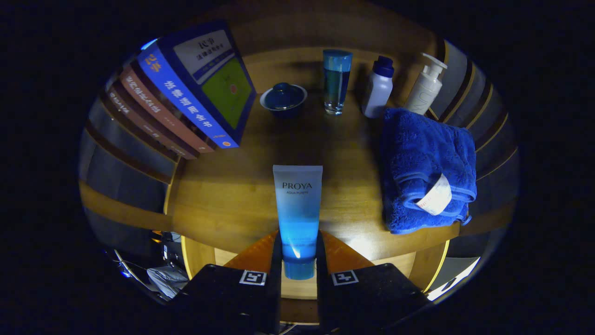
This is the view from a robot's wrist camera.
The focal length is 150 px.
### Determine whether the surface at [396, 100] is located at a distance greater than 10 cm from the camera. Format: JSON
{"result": true}

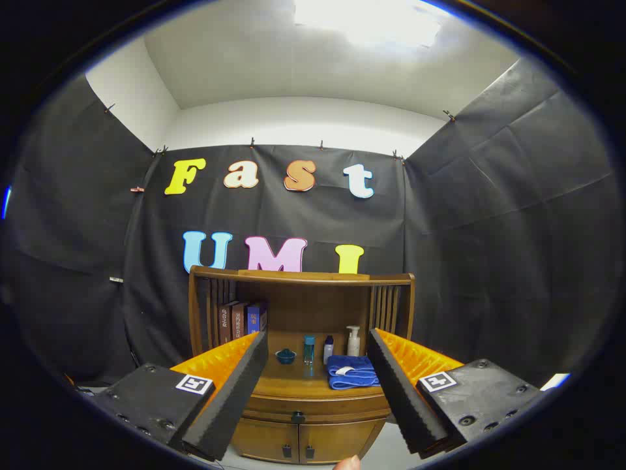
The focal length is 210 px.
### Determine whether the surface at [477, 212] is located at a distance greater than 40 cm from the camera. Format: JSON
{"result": true}

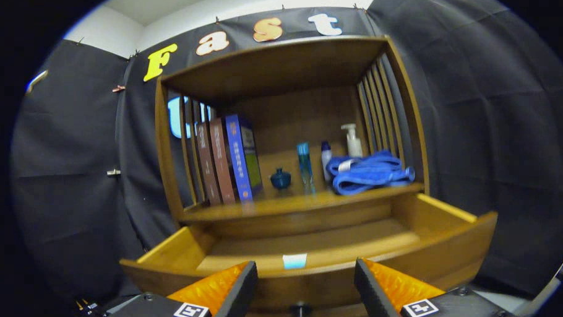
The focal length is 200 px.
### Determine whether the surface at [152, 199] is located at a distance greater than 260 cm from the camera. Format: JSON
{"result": false}

